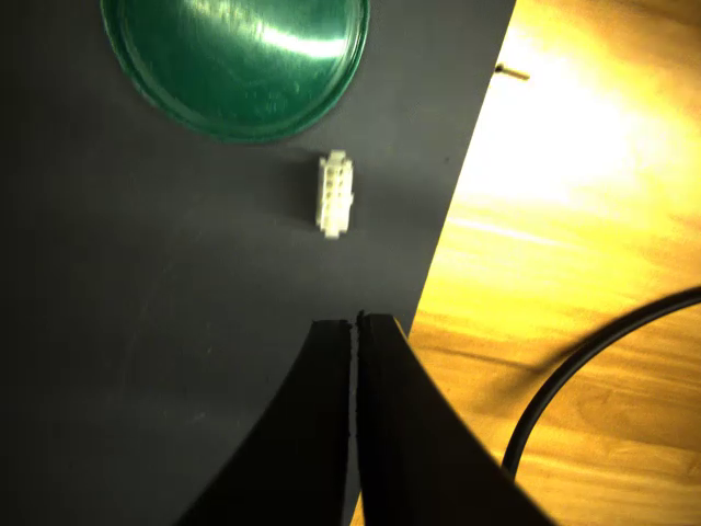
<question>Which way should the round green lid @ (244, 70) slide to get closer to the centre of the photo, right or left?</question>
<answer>right</answer>
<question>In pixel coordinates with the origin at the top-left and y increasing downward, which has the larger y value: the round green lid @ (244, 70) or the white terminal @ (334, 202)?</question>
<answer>the white terminal</answer>
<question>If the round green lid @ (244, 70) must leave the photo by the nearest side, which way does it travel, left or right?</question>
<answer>left</answer>
